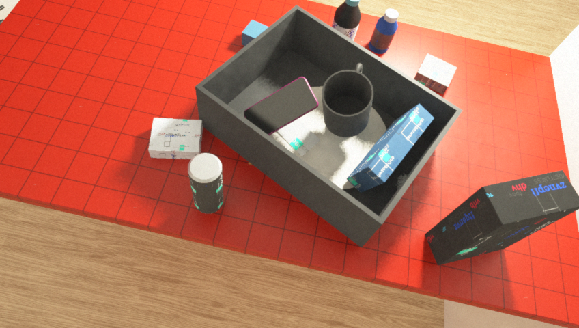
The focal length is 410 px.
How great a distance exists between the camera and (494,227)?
589mm

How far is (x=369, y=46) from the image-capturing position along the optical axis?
998mm

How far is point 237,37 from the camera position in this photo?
3.176ft

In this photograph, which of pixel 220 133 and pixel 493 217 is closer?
pixel 493 217

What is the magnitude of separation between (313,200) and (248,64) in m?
0.308

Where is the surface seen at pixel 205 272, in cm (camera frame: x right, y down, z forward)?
(-26.5, 34.0, 130.2)

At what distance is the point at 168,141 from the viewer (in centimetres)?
77.9

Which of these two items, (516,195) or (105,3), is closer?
(516,195)

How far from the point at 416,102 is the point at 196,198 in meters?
0.470

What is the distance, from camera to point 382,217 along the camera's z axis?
2.151ft

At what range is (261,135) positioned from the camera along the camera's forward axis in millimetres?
703

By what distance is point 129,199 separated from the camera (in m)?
0.746

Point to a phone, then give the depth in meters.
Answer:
[283,106], 0.813 meters

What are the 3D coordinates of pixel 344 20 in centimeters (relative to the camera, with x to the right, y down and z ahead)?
(11.7, -30.4, 88.1)

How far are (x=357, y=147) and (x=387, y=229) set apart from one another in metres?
0.179

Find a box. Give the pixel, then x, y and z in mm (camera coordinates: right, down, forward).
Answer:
(435, 74), at (334, -206, 949)

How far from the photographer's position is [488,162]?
0.880 m

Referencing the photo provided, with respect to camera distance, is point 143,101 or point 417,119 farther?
point 143,101

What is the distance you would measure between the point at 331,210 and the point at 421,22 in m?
1.577
